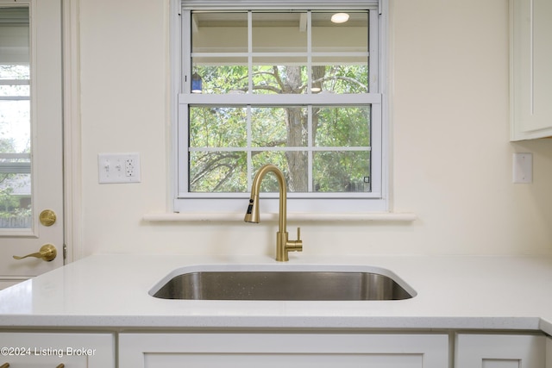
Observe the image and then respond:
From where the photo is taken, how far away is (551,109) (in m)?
1.02

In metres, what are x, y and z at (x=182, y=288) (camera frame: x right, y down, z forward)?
(-0.34, 0.37, 1.13)

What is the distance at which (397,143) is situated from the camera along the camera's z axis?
129 cm

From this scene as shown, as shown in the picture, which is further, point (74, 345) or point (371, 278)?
point (371, 278)

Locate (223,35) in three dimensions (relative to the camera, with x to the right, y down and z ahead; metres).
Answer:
(-0.23, -0.66, 1.41)

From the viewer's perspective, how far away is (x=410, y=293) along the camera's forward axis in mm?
900

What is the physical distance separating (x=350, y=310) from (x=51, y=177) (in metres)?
1.26

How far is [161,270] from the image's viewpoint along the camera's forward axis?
42.6 inches

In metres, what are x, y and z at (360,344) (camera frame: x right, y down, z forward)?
(0.19, 0.37, 0.72)

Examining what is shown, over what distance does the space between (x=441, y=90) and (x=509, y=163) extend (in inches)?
16.0

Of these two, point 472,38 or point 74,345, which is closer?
point 74,345

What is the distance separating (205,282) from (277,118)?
739 millimetres

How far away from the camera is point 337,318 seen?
0.70m

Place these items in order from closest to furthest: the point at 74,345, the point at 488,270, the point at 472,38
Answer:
the point at 74,345
the point at 488,270
the point at 472,38

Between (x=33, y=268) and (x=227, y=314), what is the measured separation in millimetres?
1066

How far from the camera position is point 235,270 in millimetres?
1174

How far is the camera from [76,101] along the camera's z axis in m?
1.29

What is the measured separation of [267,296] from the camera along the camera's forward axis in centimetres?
117

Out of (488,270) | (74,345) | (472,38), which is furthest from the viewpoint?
(472,38)

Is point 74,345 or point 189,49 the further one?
point 189,49

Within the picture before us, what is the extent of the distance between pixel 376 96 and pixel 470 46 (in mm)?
413

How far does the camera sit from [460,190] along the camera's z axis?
4.22 ft

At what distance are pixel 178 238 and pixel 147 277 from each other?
1.03 ft
